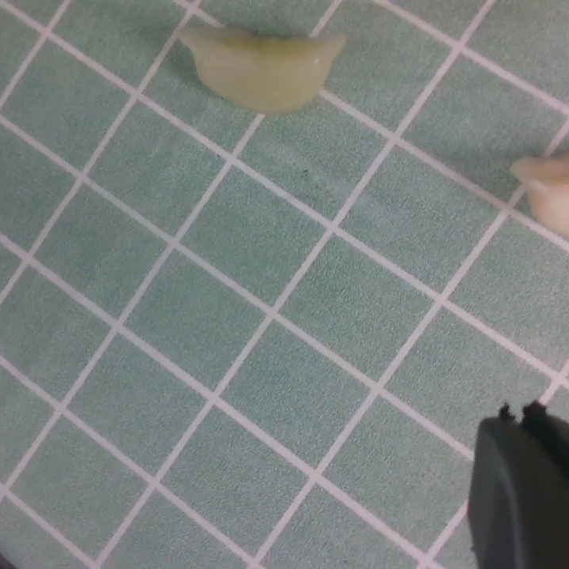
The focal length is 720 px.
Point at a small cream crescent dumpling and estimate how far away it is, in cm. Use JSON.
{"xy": [265, 72], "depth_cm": 26.2}
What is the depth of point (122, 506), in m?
0.284
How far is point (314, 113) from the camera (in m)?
0.279
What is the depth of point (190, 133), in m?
0.288
